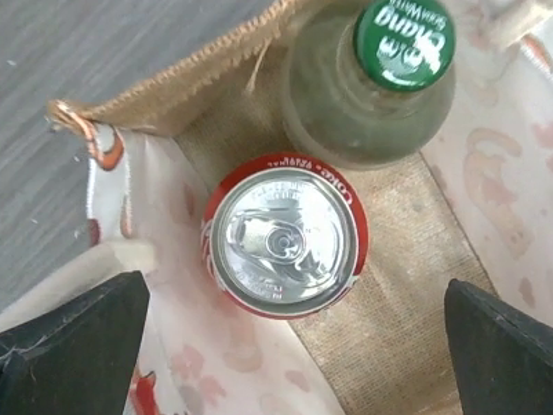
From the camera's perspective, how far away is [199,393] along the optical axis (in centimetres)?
19.6

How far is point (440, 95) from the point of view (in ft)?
0.574

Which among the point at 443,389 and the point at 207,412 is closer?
the point at 207,412

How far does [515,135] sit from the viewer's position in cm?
22.5

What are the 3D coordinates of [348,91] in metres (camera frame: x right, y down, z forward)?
(0.022, -0.035, 0.162)

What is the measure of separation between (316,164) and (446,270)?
0.151 metres

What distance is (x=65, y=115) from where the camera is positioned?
0.155 metres

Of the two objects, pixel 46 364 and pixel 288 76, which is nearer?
pixel 46 364

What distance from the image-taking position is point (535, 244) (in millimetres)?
244

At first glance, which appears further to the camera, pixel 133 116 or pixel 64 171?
pixel 64 171

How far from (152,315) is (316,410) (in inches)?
4.61

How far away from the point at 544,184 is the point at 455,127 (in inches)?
2.17

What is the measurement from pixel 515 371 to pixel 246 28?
115mm

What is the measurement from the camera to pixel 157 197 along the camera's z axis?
8.20 inches

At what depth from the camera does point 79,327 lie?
10.6 cm

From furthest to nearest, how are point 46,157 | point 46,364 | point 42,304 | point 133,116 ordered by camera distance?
1. point 46,157
2. point 133,116
3. point 42,304
4. point 46,364

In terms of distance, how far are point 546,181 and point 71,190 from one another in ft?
0.809

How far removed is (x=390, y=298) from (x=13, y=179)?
22.6cm

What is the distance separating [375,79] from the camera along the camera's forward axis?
0.140 meters

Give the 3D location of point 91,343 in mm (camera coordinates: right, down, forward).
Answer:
(-38, 28, 113)

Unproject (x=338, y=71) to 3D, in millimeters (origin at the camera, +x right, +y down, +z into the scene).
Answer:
(19, -41, 162)

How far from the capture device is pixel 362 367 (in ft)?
1.029

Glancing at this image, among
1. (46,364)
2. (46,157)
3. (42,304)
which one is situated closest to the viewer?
(46,364)
